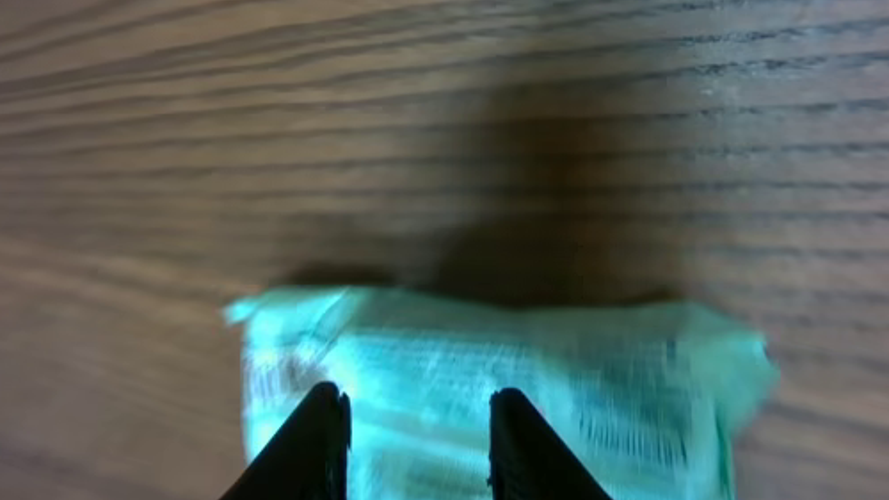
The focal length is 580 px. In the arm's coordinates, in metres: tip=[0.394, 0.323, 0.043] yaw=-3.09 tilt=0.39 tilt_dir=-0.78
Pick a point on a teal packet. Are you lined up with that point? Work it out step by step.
Teal packet: at (646, 378)
Where the gripper would land: (465, 356)
Offset right in the picture: about 0.035 m
Offset up in the picture: about -0.001 m
Picture right, in the arm's axes = (cos(yaw), sin(yaw)) = (cos(-3.09), sin(-3.09)) = (-0.999, -0.052)
Picture up, in the arm's axes = (-sin(yaw), cos(yaw)) = (0.052, -0.999)
Move = offset right * picture right + offset up * picture up = 0.035 * (-0.999, -0.052) + (-0.001) * (0.052, -0.999) = (-0.035, -0.001) m
Goal = tip + move = (0.394, 0.323) + (-0.035, -0.001) = (0.359, 0.322) m
Length of the move = sqrt((-0.035)^2 + (-0.001)^2) = 0.035 m
Lined up (within 0.02 m)? 0.035 >= 0.02, so no
